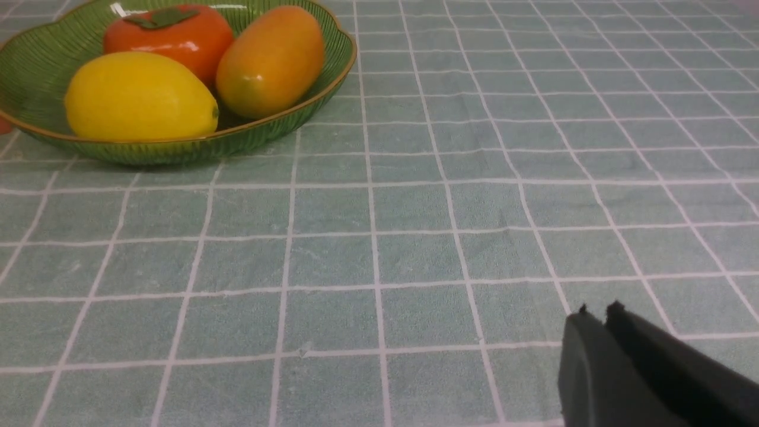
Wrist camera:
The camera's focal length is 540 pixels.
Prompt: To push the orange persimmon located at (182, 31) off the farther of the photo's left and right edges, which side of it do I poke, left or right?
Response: left

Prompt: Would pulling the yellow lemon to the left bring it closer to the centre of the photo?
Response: no

